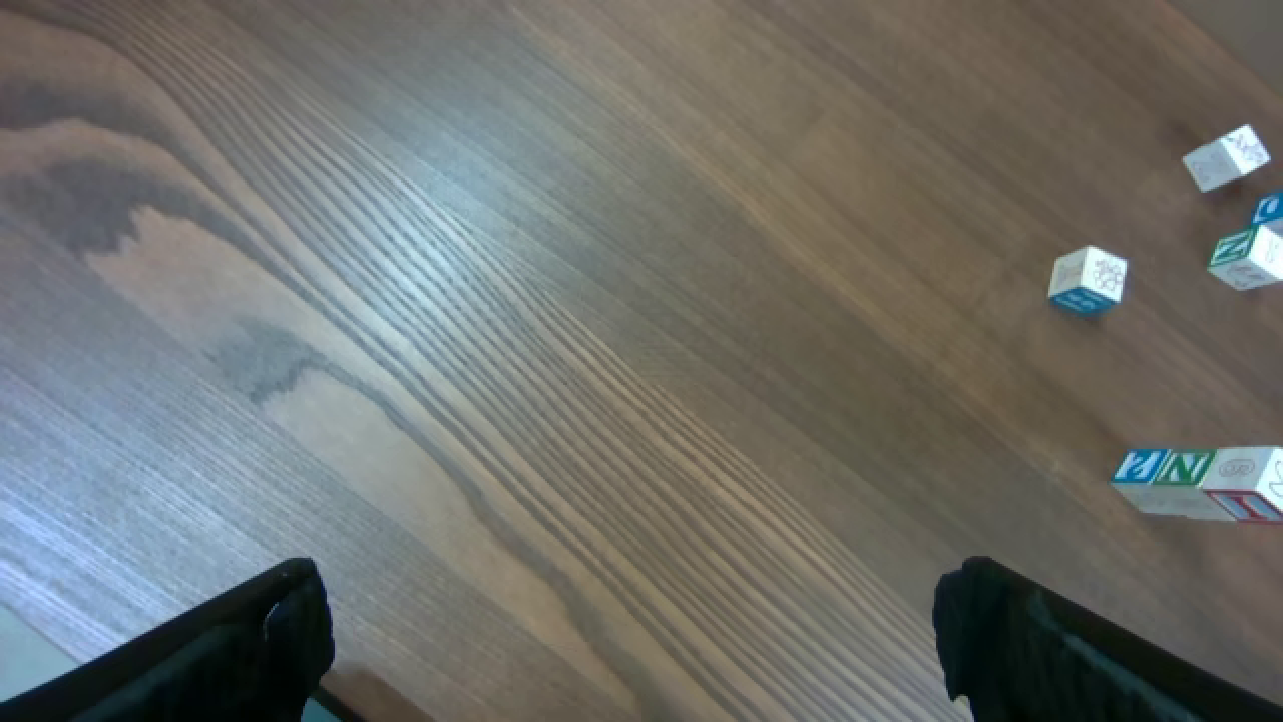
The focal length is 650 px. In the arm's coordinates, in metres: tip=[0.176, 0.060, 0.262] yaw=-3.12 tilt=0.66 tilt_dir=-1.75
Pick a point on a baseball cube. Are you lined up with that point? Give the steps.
Baseball cube: at (1089, 273)
Where the gripper would land if lowered straight down: (564, 511)
Error right in the picture ≈ 0.330 m
Error up in the picture ≈ 0.152 m
Picture right, in the arm's axes = (cos(yaw), sin(yaw)) = (cos(-3.12), sin(-3.12)) = (-1.000, -0.022)
Picture up, in the arm's axes = (-sin(yaw), cos(yaw)) = (0.022, -1.000)
Move = error right × picture right + error up × picture up = 0.330 × (-1.000, -0.022) + 0.152 × (0.022, -1.000) = (-0.327, -0.159) m
Target = tip + move = (0.176, 0.060) + (-0.327, -0.159) = (-0.151, -0.099) m
Length of the move = √((-0.327)² + (-0.159)²) = 0.364 m
Lined up (within 0.02 m)? 0.364 ≥ 0.02, so no
